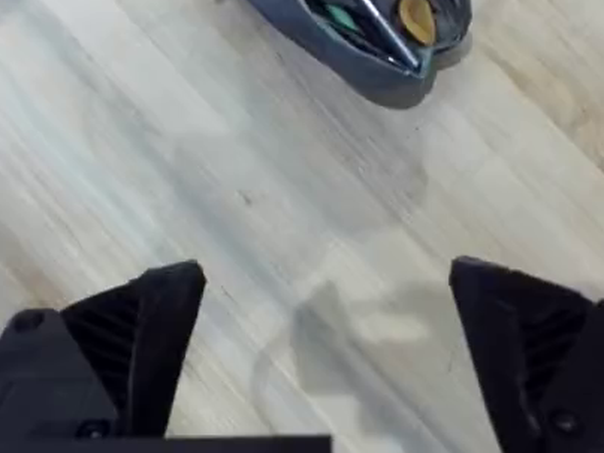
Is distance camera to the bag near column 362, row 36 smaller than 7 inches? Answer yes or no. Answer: No
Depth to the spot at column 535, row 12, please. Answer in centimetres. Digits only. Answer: 40.9
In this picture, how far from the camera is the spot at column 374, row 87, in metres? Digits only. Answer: 0.426
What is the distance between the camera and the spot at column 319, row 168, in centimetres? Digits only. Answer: 43.1
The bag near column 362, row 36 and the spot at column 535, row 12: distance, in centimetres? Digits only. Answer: 13.5
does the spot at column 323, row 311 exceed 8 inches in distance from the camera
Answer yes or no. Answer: Yes
